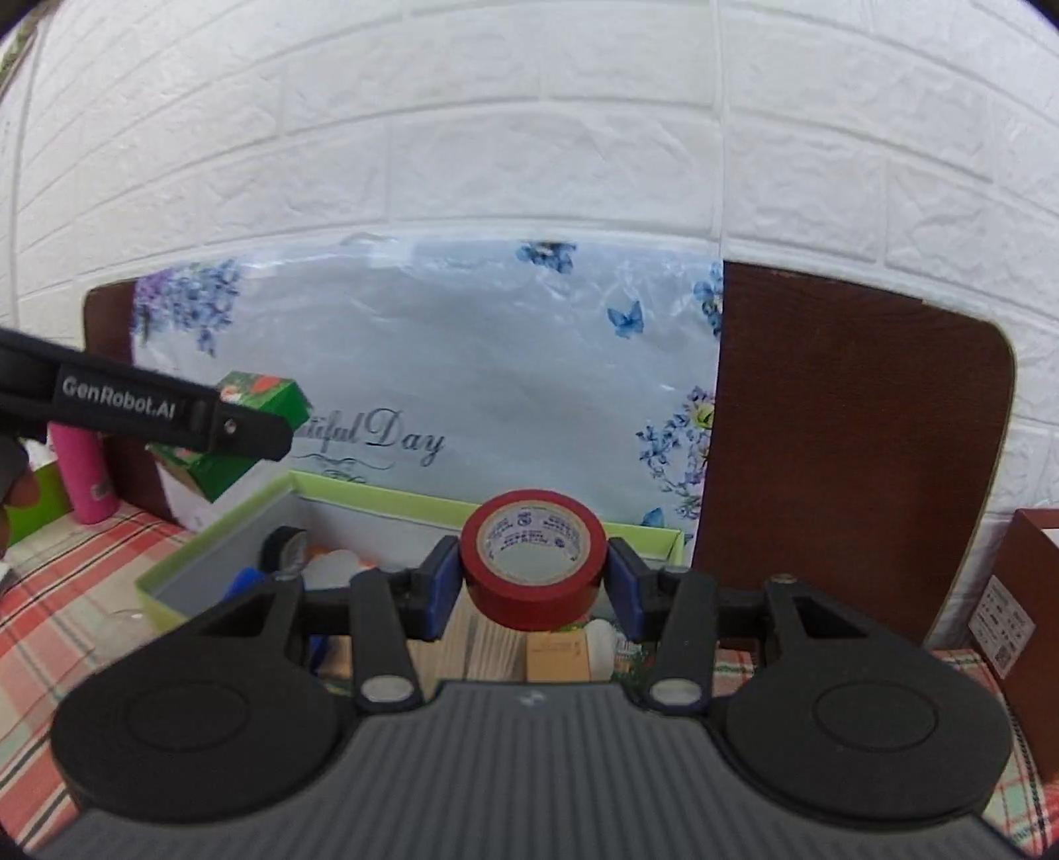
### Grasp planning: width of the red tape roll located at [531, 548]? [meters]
0.037

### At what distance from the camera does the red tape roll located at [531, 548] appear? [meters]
0.134

